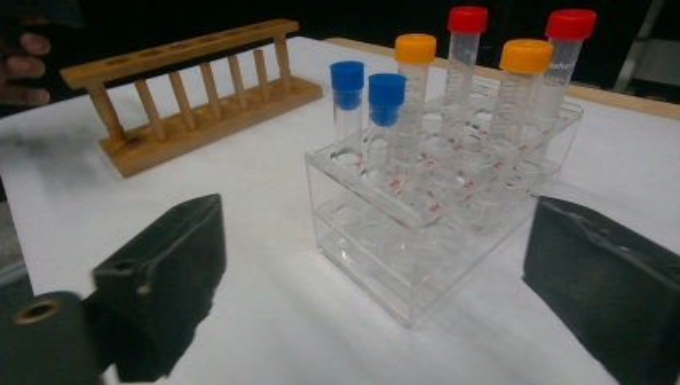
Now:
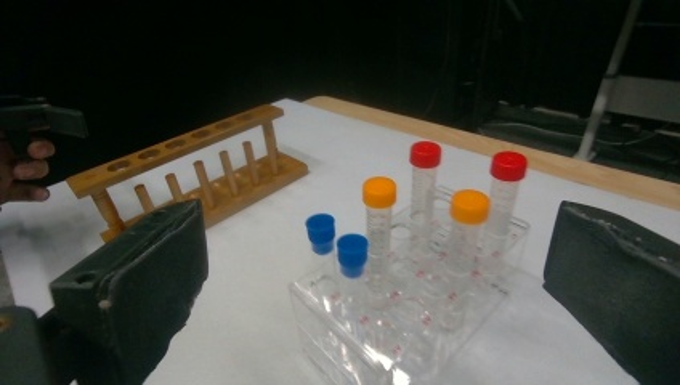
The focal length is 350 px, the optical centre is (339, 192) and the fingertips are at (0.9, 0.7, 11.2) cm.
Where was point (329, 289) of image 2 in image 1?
[352, 160]
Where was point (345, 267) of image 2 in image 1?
[377, 108]
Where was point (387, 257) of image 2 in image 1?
[418, 134]
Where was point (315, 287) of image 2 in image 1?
[336, 159]
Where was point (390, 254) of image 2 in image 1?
[422, 132]
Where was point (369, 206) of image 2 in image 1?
[402, 62]
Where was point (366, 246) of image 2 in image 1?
[404, 82]
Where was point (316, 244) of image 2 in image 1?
[342, 93]
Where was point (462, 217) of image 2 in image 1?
[516, 64]
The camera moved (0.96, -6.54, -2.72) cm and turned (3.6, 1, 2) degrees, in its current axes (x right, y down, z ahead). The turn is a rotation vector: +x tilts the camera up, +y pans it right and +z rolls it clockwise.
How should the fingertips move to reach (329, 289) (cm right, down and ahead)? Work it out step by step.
Match in image 1: (352, 160)
Lens distortion: small
With the camera's turn undone = (352, 160) rotated by (-3.6, -1, -2) degrees = (345, 182)
Shift in y = 182 - 289 = -107 px
Pixels from centre = 182 - 192 = -10 px
Depth = (focal length * move down - pixels from centre * move ahead) / shift = (350 * (-6.54) - (-10) * (-2.72)) / (-107) = (-2289 - 27.2) / (-107) = -2316.2 / (-107) = 21.6 cm
Right of the camera = (x - centre x) * depth / focal length = (329 - 339) * 21.6 / 350 = -0.6 cm
Down from the camera = (y - centre y) * depth / focal length = (289 - 192) * 21.6 / 350 = 6.0 cm
From the fingertips = (right, down, depth) - fingertips = (-0.6, 6.0, 21.6) - (0.9, 0.7, 11.2) = (-1.5, 5.3, 10.4) cm
If I closed now, would that point be between the fingertips? no
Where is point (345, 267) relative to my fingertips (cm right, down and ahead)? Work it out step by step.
Match in image 1: (377, 108)
Lens distortion: small
With the camera's turn undone = (377, 108) rotated by (-3.6, -1, -2) degrees = (368, 130)
Shift in y = 130 - 267 = -137 px
Pixels from centre = 130 - 192 = -62 px
Depth = (focal length * move down - pixels from centre * move ahead) / shift = (350 * (-6.54) - (-62) * (-2.72)) / (-137) = (-2289 - 168.64) / (-137) = -2457.64 / (-137) = 17.9 cm
Right of the camera = (x - centre x) * depth / focal length = (345 - 339) * 17.9 / 350 = 0.3 cm
Down from the camera = (y - centre y) * depth / focal length = (267 - 192) * 17.9 / 350 = 3.8 cm
From the fingertips = (right, down, depth) - fingertips = (0.3, 3.8, 17.9) - (0.9, 0.7, 11.2) = (-0.6, 3.1, 6.7) cm
If I closed now, would that point be between the fingertips? no
